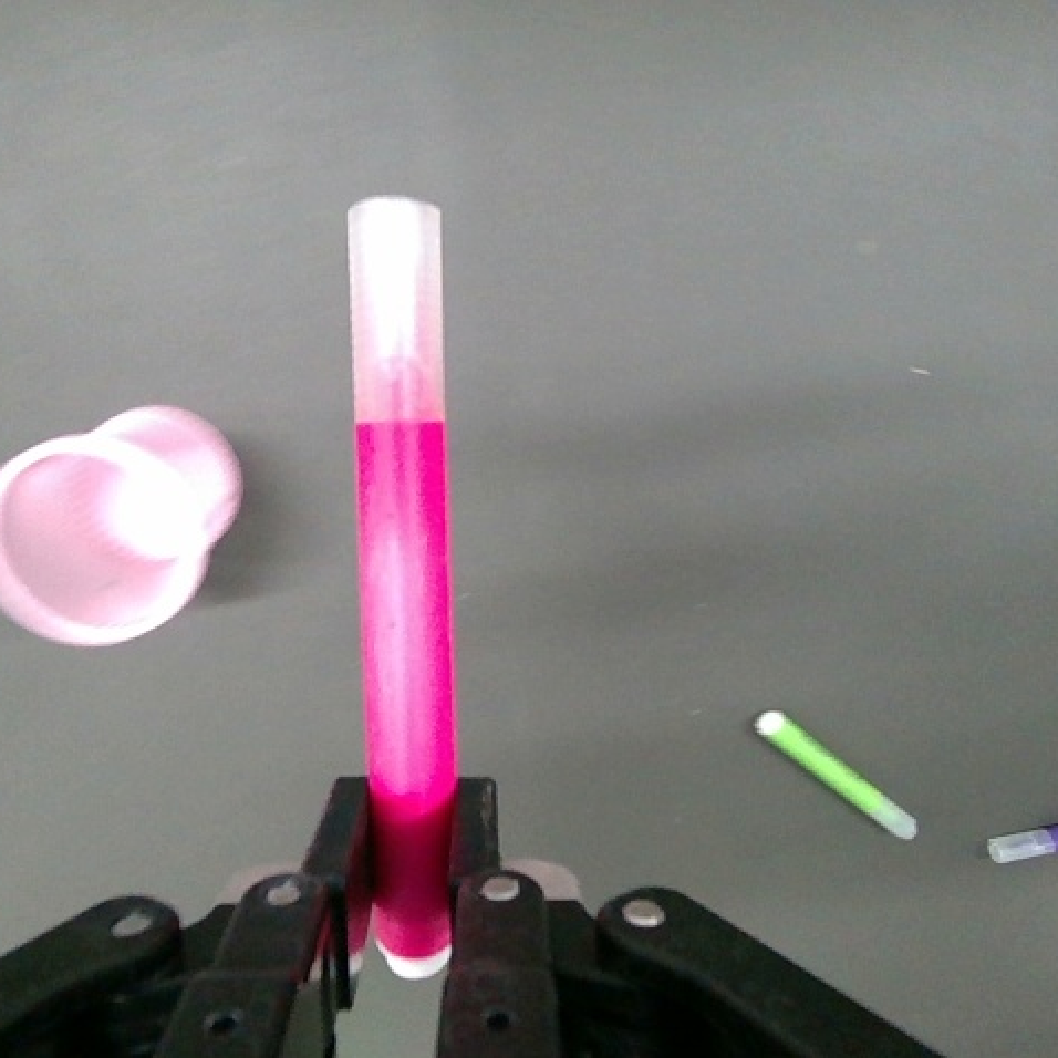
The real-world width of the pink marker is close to 1.6 cm.
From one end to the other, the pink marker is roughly 13.1 cm.
